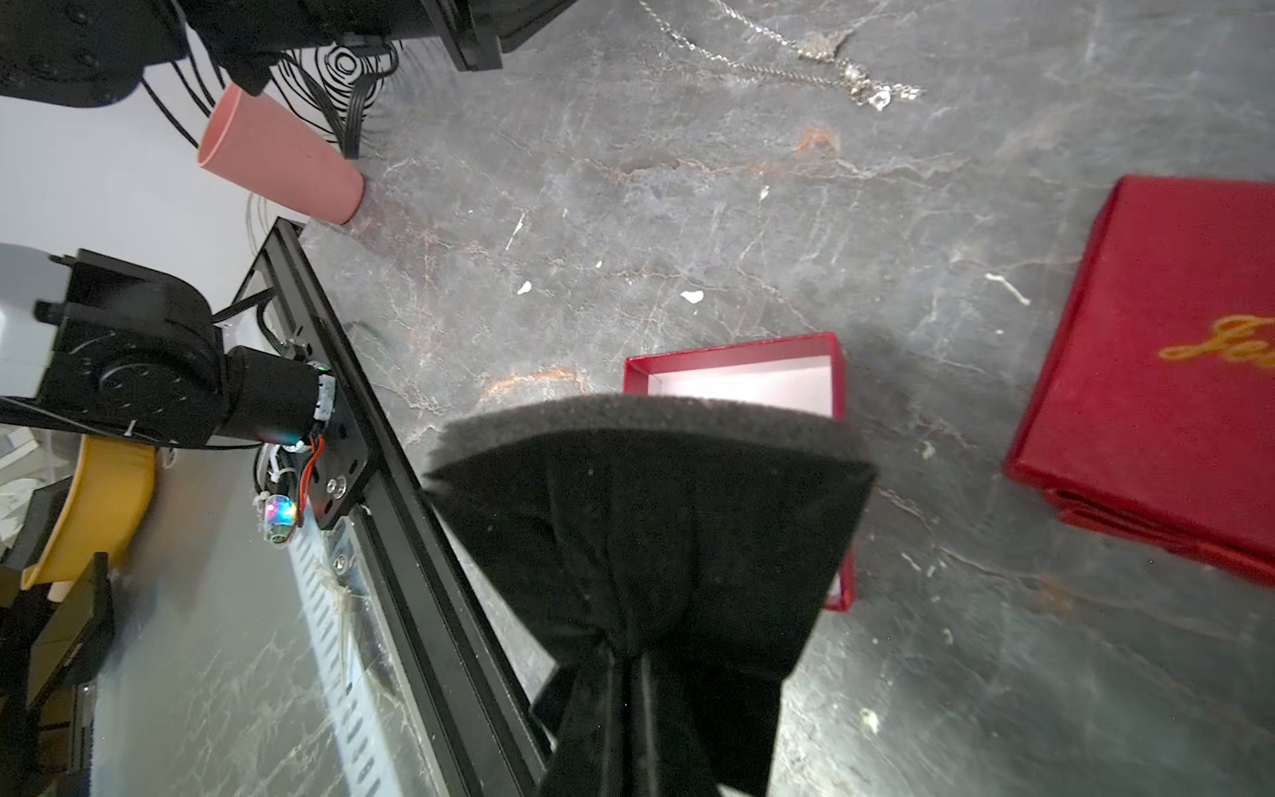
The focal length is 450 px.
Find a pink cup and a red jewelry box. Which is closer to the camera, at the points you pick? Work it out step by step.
Pink cup: at (259, 147), depth ~ 36.1 cm
Red jewelry box: at (1144, 443), depth ~ 11.2 cm
Comparison: 11.2 < 36.1
Closer: red jewelry box
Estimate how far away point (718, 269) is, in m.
0.21
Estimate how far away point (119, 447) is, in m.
0.53
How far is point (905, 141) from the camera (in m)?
0.18
